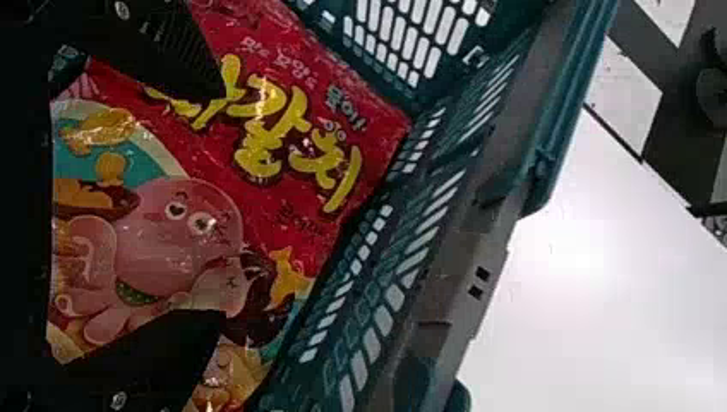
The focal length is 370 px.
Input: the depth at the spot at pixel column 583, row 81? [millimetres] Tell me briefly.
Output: Looks like 121 millimeters.
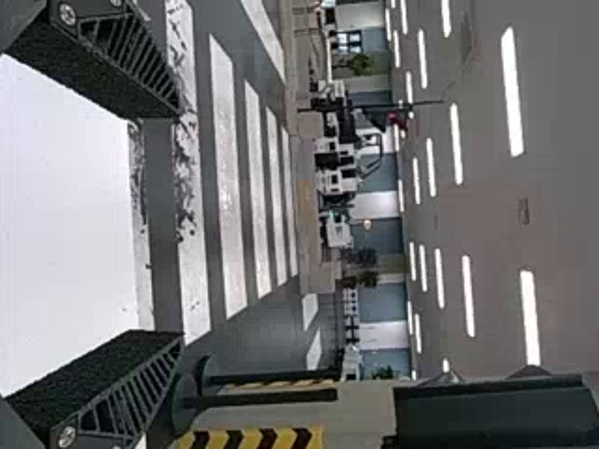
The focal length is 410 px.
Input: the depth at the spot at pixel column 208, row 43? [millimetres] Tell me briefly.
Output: Looks like 3237 millimeters.
